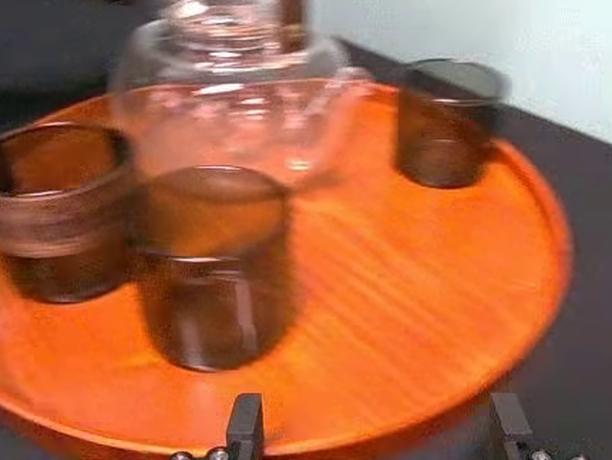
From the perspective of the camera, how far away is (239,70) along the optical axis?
29.9 centimetres

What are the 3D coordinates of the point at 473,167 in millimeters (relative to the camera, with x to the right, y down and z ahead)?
(103, -39, 340)

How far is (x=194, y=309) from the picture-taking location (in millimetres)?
214

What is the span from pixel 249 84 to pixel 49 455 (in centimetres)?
19.2

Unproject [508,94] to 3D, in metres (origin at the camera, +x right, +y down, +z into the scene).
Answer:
(0.176, -0.118, 0.474)

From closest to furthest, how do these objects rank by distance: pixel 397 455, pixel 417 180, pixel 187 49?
pixel 397 455, pixel 187 49, pixel 417 180

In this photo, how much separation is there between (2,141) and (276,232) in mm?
154

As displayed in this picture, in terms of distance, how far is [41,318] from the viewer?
259mm

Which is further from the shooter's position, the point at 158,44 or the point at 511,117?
the point at 511,117

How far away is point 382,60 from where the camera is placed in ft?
1.798

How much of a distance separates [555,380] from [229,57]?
0.737ft

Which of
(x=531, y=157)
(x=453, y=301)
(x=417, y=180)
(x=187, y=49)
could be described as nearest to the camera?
(x=453, y=301)

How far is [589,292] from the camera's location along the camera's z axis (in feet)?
0.903

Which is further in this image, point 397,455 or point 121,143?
point 121,143

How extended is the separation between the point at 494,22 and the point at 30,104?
37.7cm

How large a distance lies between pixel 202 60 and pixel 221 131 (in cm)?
3.8

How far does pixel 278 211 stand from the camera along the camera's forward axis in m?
0.233

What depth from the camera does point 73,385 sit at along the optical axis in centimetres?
22.9

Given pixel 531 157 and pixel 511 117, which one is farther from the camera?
pixel 511 117

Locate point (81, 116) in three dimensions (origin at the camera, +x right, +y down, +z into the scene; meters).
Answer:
(-0.156, -0.080, 0.408)

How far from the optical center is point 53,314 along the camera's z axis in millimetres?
261

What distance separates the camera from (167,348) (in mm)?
234

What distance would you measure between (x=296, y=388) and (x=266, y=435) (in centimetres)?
2.4
